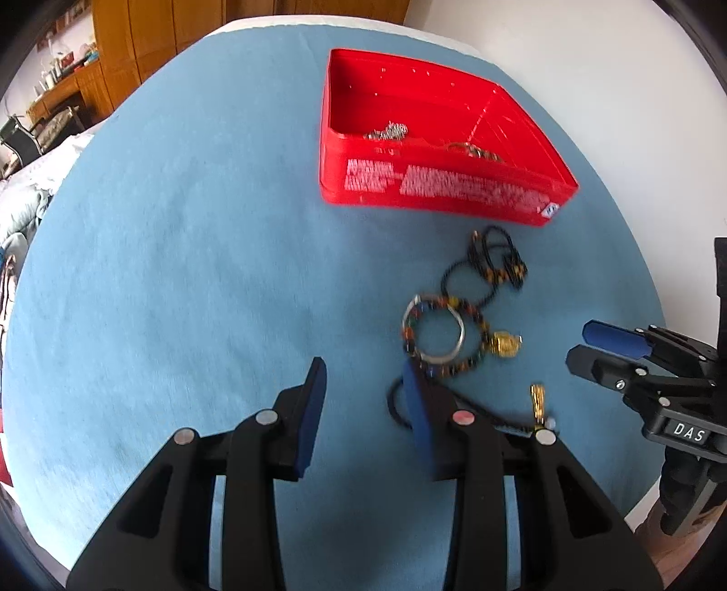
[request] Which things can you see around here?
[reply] I can see a blue-topped table, an open red box, beaded and dark cord jewellery, a silvery ring-shaped band, and black gripper jaws.
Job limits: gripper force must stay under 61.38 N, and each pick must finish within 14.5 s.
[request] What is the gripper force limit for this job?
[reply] The gripper force must stay under 61.38 N.
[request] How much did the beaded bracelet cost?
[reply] Can't tell from the photo.
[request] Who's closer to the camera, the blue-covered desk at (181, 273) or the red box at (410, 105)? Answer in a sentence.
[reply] Between the blue-covered desk at (181, 273) and the red box at (410, 105), the one more in the foreground is the blue-covered desk.
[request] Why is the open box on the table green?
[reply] It isn't green; it's red.
